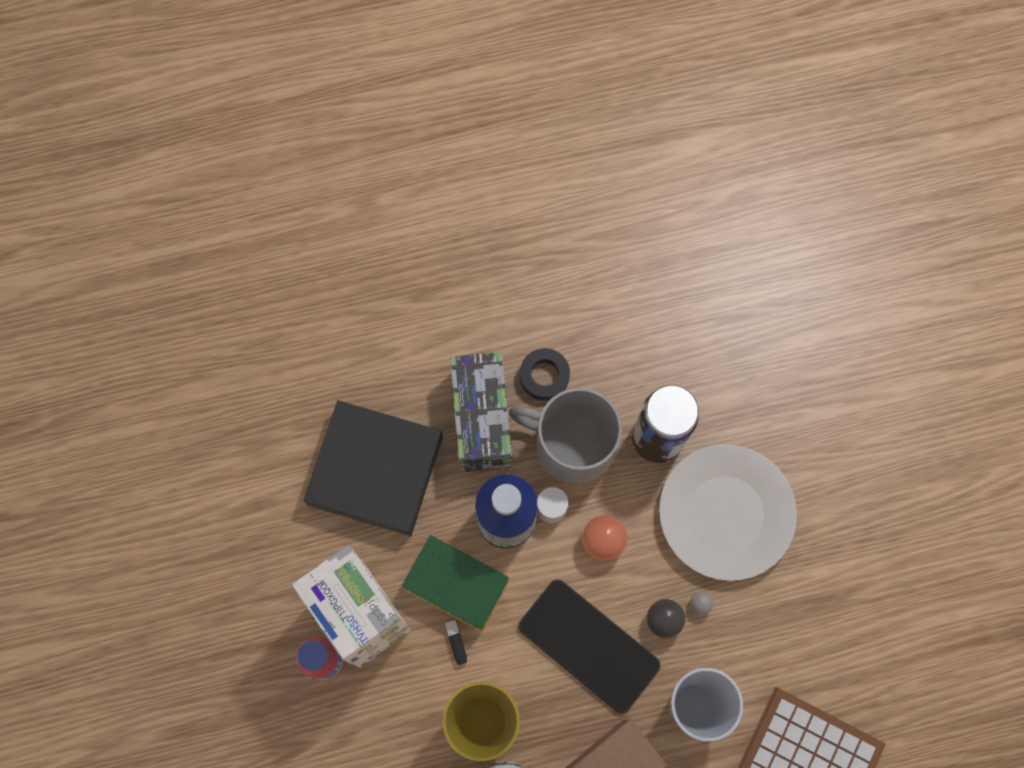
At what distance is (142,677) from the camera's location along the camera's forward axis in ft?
4.81

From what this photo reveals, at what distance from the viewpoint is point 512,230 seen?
160.0cm

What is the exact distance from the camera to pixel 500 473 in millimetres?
1526

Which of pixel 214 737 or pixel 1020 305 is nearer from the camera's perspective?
pixel 214 737

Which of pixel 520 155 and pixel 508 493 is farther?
pixel 520 155

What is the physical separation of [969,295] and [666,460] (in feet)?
1.38

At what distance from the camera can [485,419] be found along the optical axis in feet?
4.82

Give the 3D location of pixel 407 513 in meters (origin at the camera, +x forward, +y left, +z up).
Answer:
(1.476, 0.116, -0.143)

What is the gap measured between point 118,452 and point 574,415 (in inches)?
20.66

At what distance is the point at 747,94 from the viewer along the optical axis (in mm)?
1647

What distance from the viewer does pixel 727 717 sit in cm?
139.5

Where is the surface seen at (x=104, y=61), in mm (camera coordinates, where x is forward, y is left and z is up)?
(1652, 505, 399)

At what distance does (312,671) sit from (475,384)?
355 millimetres

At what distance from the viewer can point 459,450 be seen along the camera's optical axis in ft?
4.79

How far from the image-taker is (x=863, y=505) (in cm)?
151.9

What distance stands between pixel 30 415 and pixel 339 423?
1.192 ft

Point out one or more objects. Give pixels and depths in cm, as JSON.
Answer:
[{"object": "cup", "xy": [707, 704], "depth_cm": 145.9}]

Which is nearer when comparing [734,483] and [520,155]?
[734,483]
